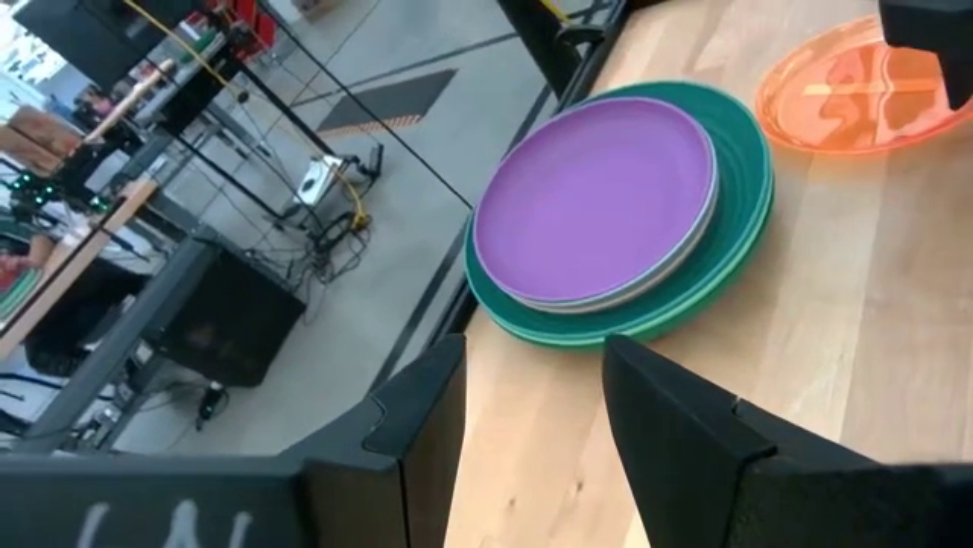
Query: In the approach direction, what's the distance between the fingertips and the orange plate @ (853,92)? Tell me briefly.
Result: It's 12.4 in.
Query: whats the distance gripper tips -> the large teal plate @ (646,317)
Tell me briefly.
Result: approx 9.1 in
Query: How much left-right adjustment before the fingers are lined up with the orange plate @ (853,92)? Tell me briefly.
Result: Best guess: 10.8 in right.
